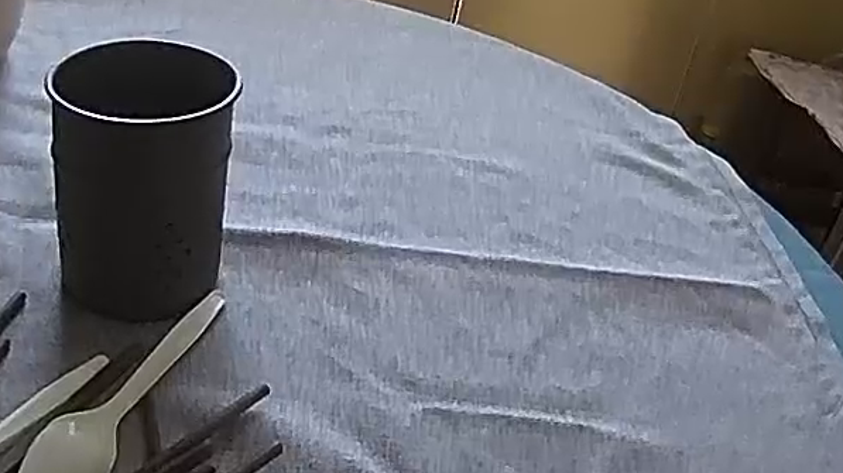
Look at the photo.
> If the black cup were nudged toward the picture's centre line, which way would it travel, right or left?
right
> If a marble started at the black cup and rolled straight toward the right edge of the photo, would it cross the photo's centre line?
yes
